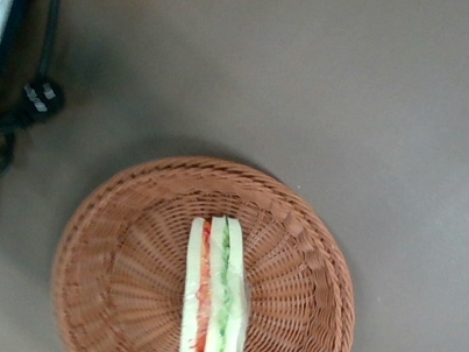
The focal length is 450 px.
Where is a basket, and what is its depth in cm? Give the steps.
Position in the image: (118, 298)
Endpoints: (54, 301), (353, 301)
Span in the image = 353 - 54 = 299 px
Actual span: about 28.8 cm
Depth = focal length * actual span / span in the image = 450 * 28.8 / 299 = 43.3 cm
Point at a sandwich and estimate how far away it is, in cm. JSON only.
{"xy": [213, 296], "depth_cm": 38.5}
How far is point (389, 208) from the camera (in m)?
0.44
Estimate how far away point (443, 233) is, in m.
0.44
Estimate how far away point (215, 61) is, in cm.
42.6
